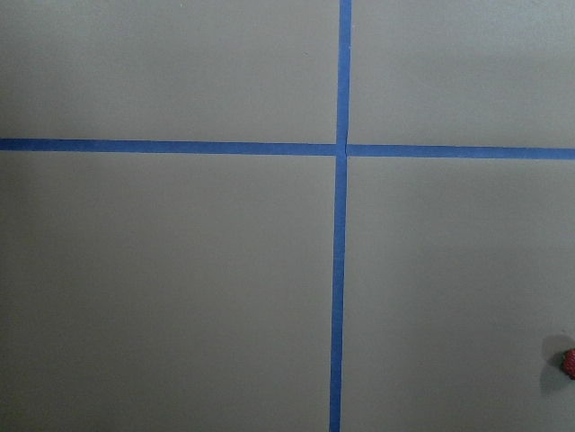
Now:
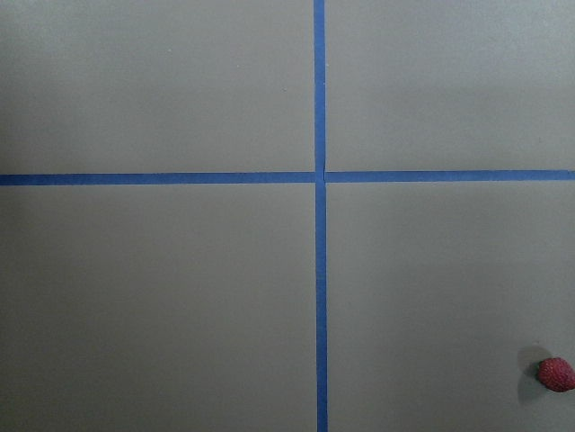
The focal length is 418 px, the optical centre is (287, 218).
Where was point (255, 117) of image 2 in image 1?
[273, 82]
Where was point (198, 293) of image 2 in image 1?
[207, 271]
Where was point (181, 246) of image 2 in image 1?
[191, 220]
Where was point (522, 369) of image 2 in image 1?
[546, 359]
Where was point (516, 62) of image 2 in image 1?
[558, 30]
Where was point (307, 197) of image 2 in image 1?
[327, 171]
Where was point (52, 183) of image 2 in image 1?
[52, 149]
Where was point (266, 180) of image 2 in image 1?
[283, 152]
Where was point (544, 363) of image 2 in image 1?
[570, 353]
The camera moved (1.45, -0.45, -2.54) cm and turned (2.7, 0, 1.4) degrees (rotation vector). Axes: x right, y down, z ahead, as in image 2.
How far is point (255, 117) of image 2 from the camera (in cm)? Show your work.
Match in image 1: (273, 82)
Lens distortion: small
Without the rotation = (273, 82) rotated by (-2.7, 0, -1.4) degrees = (270, 104)
Shift in x = 270 − 255 = 15 px
Pixels from centre = 270 − 287 = -17 px
Depth = (focal length × move right − pixels from centre × move ahead) / shift = (418 × 1.45 − (-17) × (-2.54)) / 15 = (606.1 − 43.18) / 15 = 562.92 / 15 = 37.5 cm
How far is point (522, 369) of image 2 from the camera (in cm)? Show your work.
Match in image 1: (546, 359)
Lens distortion: small
Without the rotation = (546, 359) rotated by (-2.7, 0, -1.4) degrees = (554, 375)
Shift in x = 554 − 522 = 32 px
Pixels from centre = 554 − 287 = 267 px
Depth = (focal length × move right − pixels from centre × move ahead) / shift = (418 × 1.45 − 267 × (-2.54)) / 32 = (606.1 − (-678.18)) / 32 = 1284.28 / 32 = 40.1 cm
